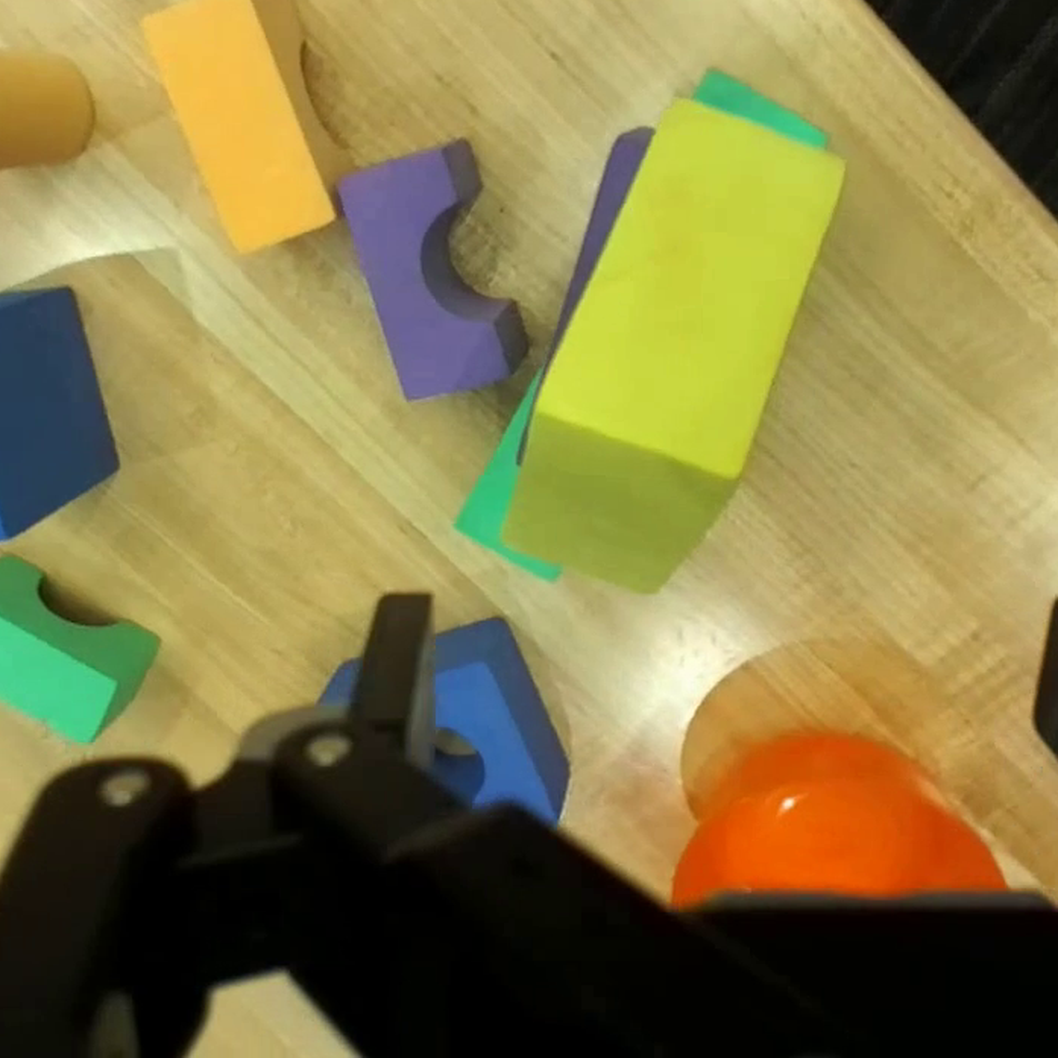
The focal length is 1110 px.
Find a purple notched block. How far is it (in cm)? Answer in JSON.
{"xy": [454, 331], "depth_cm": 36.1}
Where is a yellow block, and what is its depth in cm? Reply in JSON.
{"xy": [677, 334], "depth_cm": 19.6}
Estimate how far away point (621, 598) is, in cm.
42.8
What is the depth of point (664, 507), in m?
0.20
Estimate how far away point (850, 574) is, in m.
0.41
